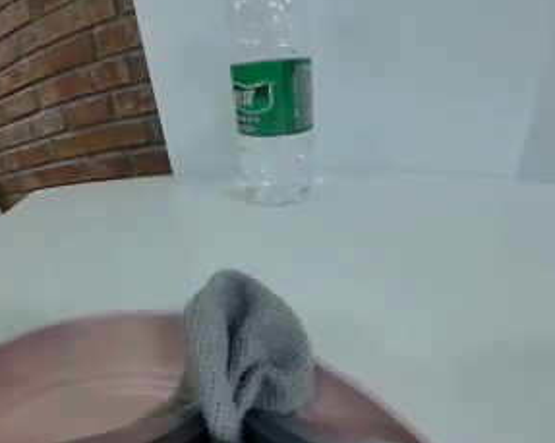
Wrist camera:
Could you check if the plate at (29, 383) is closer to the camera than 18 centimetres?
Yes
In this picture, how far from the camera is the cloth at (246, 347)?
About 9.7 centimetres.
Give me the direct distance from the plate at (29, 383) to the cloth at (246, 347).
It's about 10.9 centimetres.
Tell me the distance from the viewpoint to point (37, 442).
About 7.9 centimetres from the camera.
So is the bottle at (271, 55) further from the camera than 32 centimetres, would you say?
No
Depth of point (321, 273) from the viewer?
Its depth is about 18.6 centimetres.
